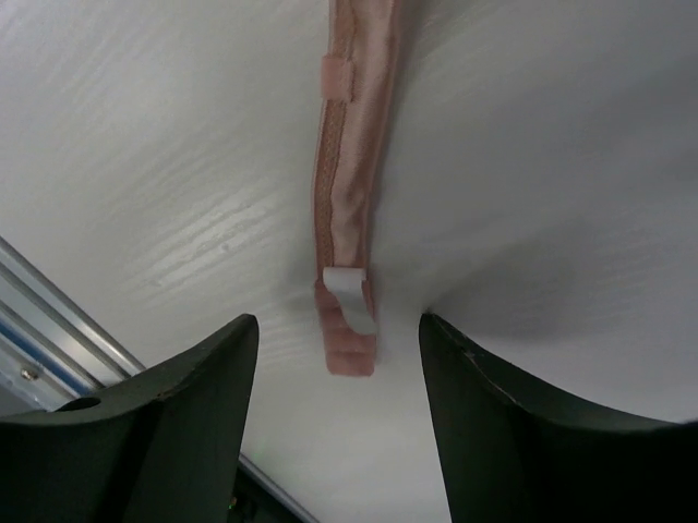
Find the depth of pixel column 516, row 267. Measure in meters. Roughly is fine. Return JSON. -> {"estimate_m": 0.13}
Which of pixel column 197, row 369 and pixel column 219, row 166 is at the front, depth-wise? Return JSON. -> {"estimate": "pixel column 197, row 369"}
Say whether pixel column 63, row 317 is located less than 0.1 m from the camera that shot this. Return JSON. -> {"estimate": false}
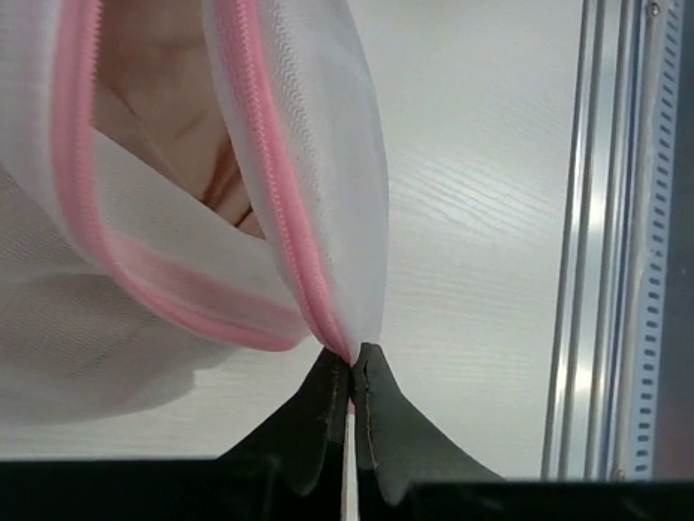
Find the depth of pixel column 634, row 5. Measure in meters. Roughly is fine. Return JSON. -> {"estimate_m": 0.45}
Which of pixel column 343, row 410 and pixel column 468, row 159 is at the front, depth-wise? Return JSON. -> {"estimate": "pixel column 343, row 410"}
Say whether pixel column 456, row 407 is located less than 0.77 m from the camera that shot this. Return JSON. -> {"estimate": true}
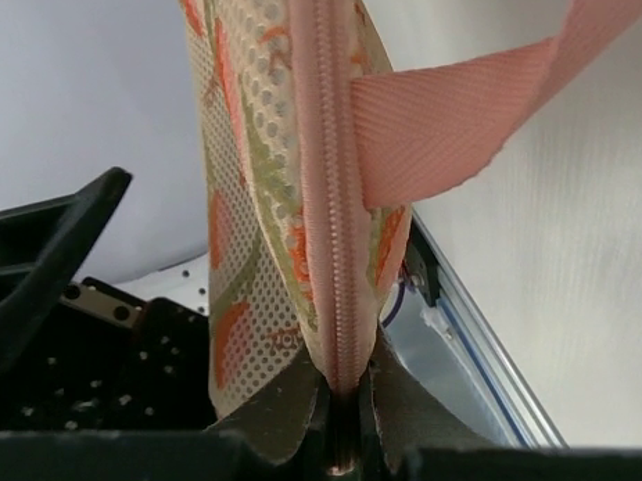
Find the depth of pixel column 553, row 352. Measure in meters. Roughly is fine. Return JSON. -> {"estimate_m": 0.26}
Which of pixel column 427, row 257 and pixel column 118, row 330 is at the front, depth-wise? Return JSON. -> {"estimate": "pixel column 118, row 330"}
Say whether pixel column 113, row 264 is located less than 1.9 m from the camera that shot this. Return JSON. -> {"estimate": true}
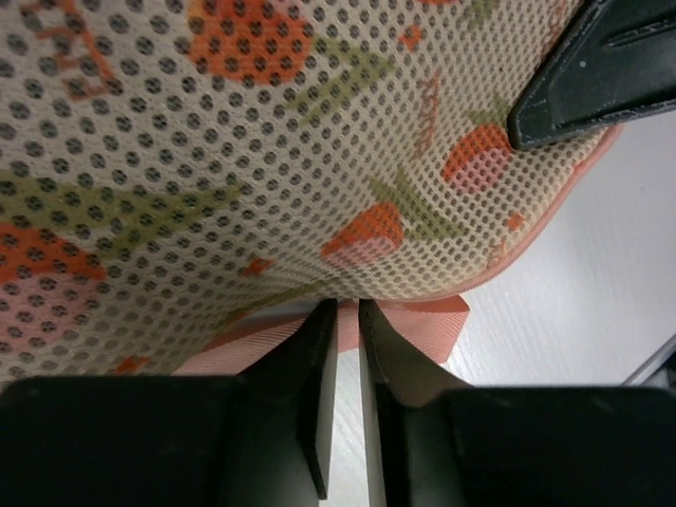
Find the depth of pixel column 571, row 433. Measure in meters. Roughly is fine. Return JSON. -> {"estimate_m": 0.03}
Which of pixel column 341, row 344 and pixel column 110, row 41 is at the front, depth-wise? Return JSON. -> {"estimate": "pixel column 110, row 41"}
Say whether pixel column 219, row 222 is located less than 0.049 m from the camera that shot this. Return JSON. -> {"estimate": false}
